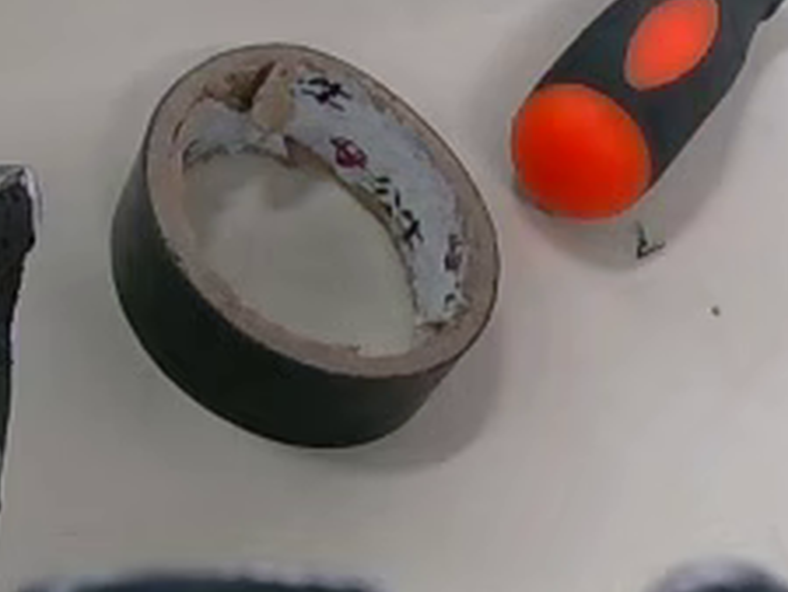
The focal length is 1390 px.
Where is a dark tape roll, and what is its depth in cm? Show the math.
Position in the image: (309, 243)
Endpoints: (153, 127), (442, 375)
Size in pixels = √((442 - 153)² + (375 - 127)²) = 381 px
Real size ≈ 5.1 cm
Distance = focal length · real size / size in pixels = 1390 · 5.1 / 381 = 18.6 cm
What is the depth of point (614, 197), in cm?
21.9
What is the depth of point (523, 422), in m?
0.194
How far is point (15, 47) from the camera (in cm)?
20.2
